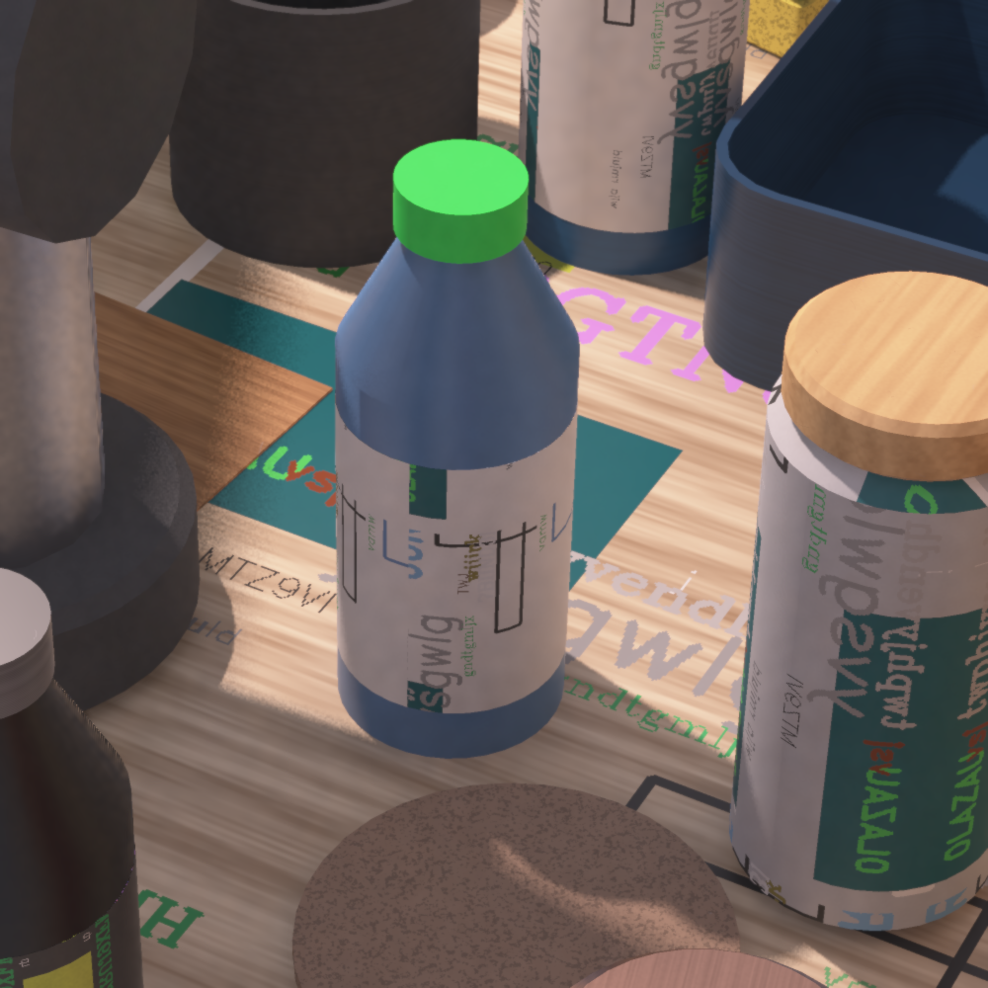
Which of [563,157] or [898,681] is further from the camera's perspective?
[563,157]

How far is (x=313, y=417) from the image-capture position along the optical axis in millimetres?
947

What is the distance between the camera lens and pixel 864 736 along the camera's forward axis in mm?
756

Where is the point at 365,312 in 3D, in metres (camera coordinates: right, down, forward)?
(-0.029, -0.041, 0.787)

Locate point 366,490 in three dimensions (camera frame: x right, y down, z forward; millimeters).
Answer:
(-30, -1, 802)

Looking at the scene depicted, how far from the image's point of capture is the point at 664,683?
866mm

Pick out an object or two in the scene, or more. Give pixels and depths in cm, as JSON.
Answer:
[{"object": "jar", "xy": [870, 611], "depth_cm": 73.4}]

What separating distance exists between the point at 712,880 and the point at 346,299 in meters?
0.252

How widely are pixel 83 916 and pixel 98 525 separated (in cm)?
20.1

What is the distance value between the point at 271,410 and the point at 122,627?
12.5 cm

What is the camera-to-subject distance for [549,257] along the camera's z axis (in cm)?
100.9

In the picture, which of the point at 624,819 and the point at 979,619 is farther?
the point at 624,819

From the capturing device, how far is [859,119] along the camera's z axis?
1.056 metres

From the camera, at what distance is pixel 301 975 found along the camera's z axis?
781mm

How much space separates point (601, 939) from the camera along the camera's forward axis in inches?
31.18

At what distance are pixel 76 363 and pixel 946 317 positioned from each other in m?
0.213

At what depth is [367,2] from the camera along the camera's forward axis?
1.046 metres

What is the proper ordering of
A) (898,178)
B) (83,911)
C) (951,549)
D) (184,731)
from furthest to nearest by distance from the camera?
(898,178), (184,731), (951,549), (83,911)
